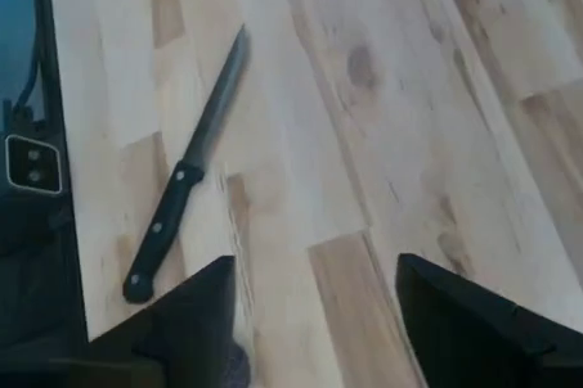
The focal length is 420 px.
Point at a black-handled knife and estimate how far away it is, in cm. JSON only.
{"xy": [191, 167], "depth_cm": 29.4}
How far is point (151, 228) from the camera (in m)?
0.294
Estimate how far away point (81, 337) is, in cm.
31.5
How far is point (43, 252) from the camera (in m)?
0.590
